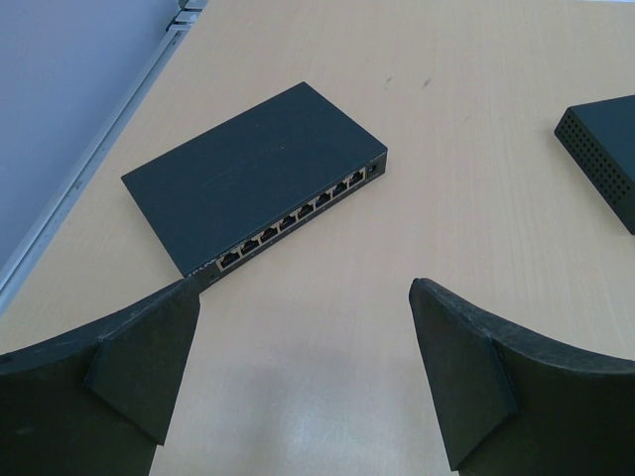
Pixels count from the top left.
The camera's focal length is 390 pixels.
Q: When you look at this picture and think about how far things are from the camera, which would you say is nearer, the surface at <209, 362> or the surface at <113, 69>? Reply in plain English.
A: That's the surface at <209, 362>.
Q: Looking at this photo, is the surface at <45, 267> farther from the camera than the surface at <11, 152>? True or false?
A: false
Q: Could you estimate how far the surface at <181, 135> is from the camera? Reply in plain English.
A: About 32.1 cm.
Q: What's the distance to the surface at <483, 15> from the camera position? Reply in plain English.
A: Around 39.0 cm.
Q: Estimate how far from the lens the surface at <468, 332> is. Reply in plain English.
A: Maybe 9.4 cm.
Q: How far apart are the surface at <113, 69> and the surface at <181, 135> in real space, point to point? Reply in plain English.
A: About 14.9 cm apart.
